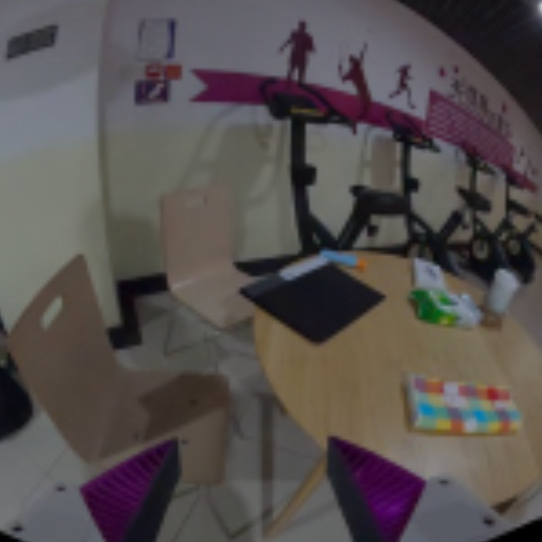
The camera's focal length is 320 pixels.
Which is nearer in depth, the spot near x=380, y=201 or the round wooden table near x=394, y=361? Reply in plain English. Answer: That's the round wooden table.
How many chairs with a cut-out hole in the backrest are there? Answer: There are two chairs with a cut-out hole in the backrest.
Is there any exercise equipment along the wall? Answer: Yes, there are exercise bikes along the wall.
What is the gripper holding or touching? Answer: The gripper isn't holding or touching anything; its fingers are open and empty.
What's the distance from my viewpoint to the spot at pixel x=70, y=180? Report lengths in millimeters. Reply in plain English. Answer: Roughly 1147 mm.
